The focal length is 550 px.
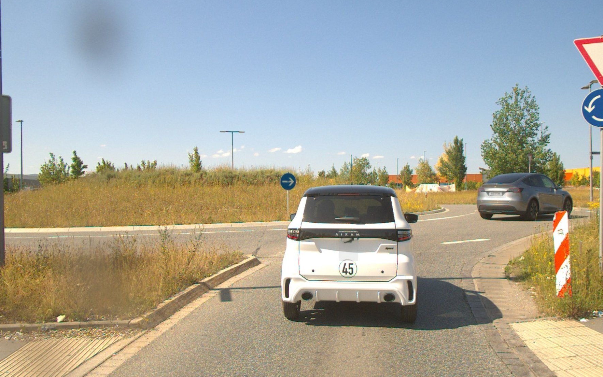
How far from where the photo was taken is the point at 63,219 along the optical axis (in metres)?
19.8

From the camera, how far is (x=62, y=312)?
19.6 feet

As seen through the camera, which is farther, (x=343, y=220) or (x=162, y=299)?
(x=162, y=299)

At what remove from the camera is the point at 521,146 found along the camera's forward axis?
56125 millimetres

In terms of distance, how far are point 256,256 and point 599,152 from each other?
97.2 feet

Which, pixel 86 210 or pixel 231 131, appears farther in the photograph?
pixel 231 131

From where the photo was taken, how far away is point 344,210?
6.00m

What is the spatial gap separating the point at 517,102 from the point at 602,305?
5387cm

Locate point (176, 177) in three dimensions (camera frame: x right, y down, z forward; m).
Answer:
(-5.67, -0.49, 24.99)

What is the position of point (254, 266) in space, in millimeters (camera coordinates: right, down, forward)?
(-826, 1299, 9656)

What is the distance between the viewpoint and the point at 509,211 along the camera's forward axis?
1866 centimetres

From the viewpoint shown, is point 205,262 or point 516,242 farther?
point 516,242

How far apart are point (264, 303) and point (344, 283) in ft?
4.91

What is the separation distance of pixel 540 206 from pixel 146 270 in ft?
52.6

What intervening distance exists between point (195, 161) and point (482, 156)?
126 ft

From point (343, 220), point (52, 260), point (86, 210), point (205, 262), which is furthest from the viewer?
point (86, 210)

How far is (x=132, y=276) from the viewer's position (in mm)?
7427

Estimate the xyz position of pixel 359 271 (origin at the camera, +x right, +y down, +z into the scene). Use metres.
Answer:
(0.62, 0.84, 5.85)

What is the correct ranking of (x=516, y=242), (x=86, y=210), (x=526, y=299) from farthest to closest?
(x=86, y=210)
(x=516, y=242)
(x=526, y=299)

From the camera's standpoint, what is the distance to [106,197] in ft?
72.4

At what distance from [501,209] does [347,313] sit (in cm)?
1404

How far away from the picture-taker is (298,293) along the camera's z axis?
594 centimetres

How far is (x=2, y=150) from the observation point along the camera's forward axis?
8.91 metres
